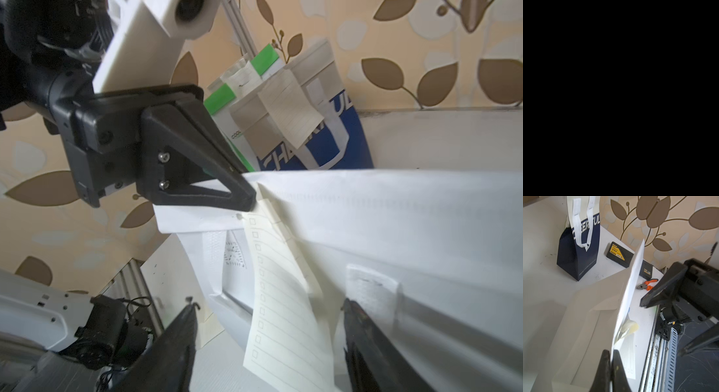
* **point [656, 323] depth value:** 478 millimeters
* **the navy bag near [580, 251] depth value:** 307 millimeters
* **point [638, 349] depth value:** 403 millimeters
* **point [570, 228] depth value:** 257 millimeters
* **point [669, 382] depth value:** 405 millimeters
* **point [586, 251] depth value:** 337 millimeters
